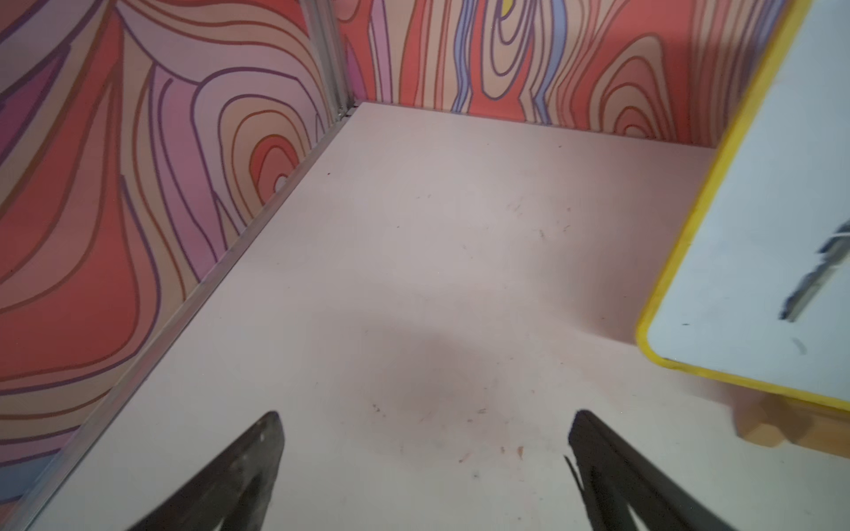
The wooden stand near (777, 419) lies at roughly 7.1 inches from the camera.
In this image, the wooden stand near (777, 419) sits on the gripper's right.
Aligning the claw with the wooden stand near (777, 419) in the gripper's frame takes 8.5 inches to the right and 2.9 inches down.
